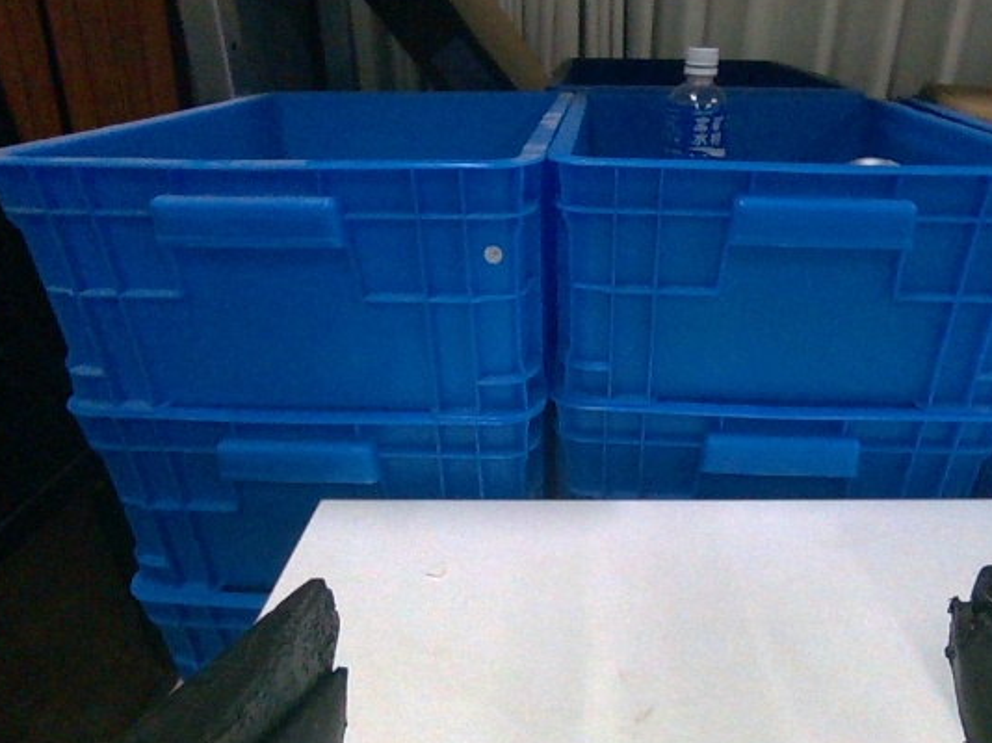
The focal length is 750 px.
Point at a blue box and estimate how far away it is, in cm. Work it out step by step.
Position in the image: (279, 249)
Endpoints: (32, 252), (541, 252)
Size in the image = 541 - 32 = 509 px
True size ≈ 30.0 cm
Depth = focal length * true size / size in the image = 750 * 30.0 / 509 = 44.2 cm
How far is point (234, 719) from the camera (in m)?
0.078
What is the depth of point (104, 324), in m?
0.456
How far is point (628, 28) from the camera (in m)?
1.738
